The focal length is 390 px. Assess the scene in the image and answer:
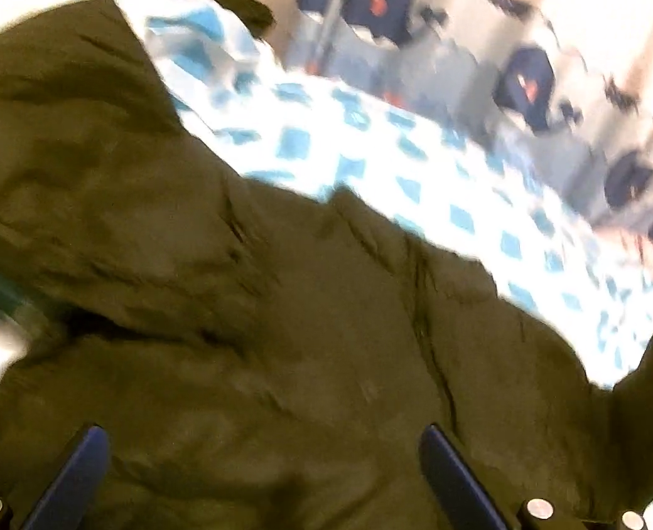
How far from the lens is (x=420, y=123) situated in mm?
693

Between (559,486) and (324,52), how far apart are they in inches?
35.32

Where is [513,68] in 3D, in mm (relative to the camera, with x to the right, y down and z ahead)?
(459, -474, 762)

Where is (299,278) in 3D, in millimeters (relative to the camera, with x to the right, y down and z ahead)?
(-19, 9, 266)

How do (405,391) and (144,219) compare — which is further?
(405,391)

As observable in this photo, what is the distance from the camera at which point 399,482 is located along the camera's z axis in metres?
0.171

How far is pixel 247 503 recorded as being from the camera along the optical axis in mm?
136

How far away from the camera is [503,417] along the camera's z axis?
0.255 metres

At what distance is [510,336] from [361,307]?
19.0 cm

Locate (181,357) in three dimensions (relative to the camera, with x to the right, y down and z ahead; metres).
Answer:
(-0.070, 0.044, 0.174)

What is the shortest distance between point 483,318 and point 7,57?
438 millimetres

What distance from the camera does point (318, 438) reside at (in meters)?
0.172

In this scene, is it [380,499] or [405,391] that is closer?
[380,499]

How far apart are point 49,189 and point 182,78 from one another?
351 millimetres

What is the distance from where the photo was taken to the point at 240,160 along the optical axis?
0.460 metres

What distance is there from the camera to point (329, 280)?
0.286 meters

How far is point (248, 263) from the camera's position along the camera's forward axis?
213mm

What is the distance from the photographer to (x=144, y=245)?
0.163m

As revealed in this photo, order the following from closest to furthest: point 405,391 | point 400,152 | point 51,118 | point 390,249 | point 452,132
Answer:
1. point 51,118
2. point 405,391
3. point 390,249
4. point 400,152
5. point 452,132

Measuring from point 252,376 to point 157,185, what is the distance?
11.2cm

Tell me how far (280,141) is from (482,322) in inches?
13.33

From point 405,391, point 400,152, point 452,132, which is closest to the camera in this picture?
point 405,391

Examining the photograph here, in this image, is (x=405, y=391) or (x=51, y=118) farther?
(x=405, y=391)
